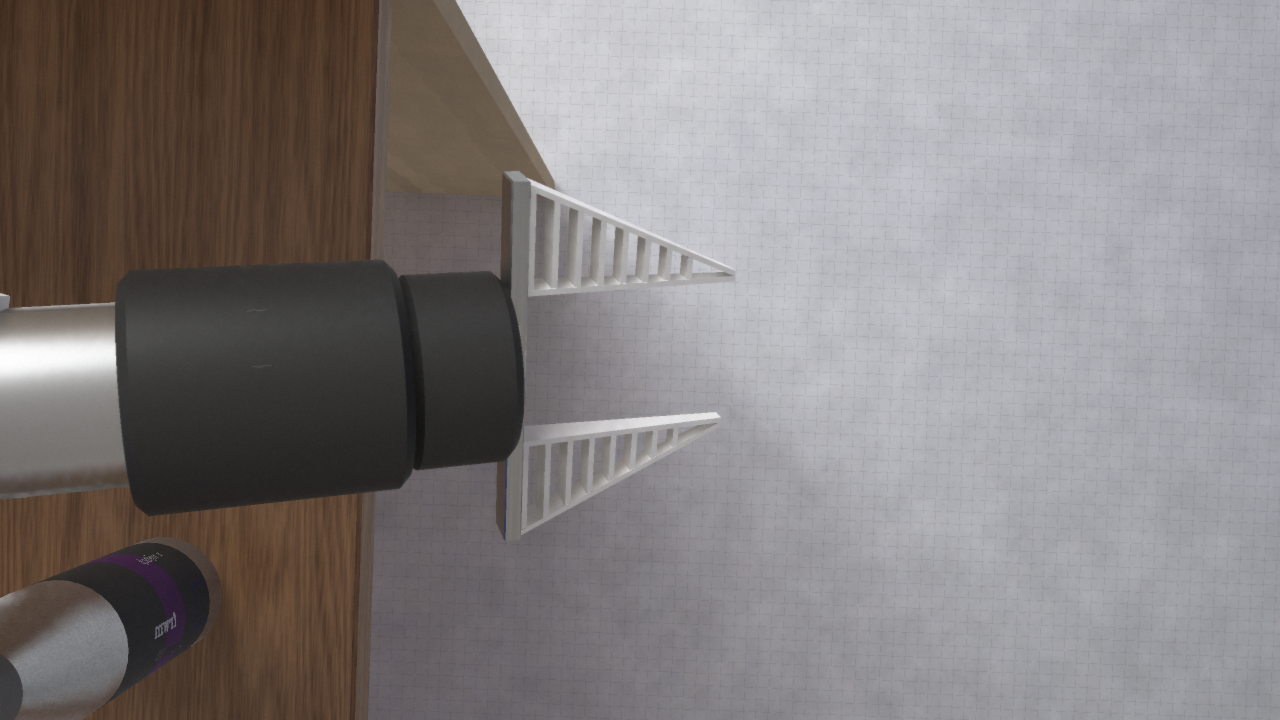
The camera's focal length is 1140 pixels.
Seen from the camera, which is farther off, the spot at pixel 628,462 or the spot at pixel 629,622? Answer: the spot at pixel 629,622
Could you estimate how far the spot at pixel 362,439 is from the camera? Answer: 32.1 cm
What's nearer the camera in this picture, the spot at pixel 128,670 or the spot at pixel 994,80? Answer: the spot at pixel 128,670
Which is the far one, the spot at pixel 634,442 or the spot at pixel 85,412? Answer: the spot at pixel 634,442
